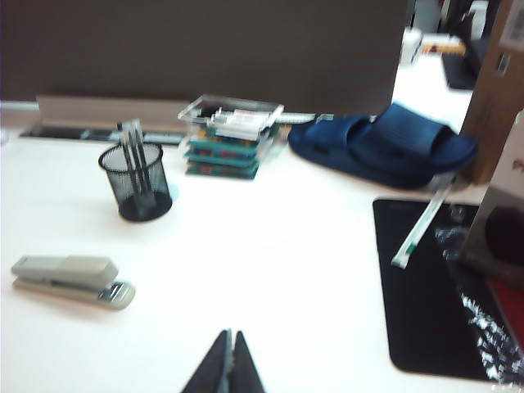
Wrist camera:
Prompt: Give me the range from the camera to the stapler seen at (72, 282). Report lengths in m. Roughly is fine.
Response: 0.47 m

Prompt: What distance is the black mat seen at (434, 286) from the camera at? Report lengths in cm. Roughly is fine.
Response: 45 cm

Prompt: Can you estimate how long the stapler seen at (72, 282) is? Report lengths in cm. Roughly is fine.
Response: 15 cm

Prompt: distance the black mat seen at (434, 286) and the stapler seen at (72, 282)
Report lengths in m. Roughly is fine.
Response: 0.44 m

